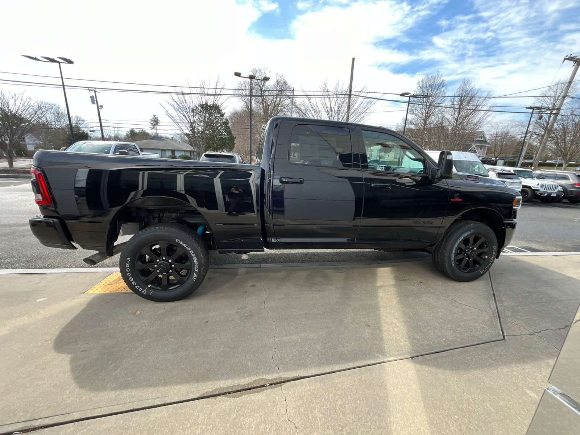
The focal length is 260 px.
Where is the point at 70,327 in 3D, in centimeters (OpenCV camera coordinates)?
(-205, 103, 243)

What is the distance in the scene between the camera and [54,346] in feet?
7.19

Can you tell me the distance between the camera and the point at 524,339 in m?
2.42

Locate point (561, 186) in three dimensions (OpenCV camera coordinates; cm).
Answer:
(1438, -162, 1379)

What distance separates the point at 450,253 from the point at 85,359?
13.3ft

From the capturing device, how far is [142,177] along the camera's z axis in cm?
256

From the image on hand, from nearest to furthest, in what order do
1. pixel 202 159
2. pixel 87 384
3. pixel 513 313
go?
pixel 87 384, pixel 513 313, pixel 202 159

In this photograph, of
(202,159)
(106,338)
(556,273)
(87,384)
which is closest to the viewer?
(87,384)

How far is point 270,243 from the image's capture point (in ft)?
10.1

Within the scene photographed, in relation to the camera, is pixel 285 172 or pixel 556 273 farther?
pixel 556 273

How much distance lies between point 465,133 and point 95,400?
1332 inches

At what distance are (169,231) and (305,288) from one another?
1.73 metres

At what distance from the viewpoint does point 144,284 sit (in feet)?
9.27

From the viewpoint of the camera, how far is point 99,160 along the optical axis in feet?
8.21

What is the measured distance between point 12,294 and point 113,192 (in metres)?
1.85

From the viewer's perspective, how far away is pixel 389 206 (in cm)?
310

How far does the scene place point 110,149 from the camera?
950 centimetres

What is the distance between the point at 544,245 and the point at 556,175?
13256mm

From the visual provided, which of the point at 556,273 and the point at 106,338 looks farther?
the point at 556,273

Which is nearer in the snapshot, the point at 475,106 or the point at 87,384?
the point at 87,384

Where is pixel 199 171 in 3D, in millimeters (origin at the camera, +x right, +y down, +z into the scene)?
(-919, -472, 2654)

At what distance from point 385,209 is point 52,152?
3544mm

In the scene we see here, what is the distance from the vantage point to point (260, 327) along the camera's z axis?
2.48 m
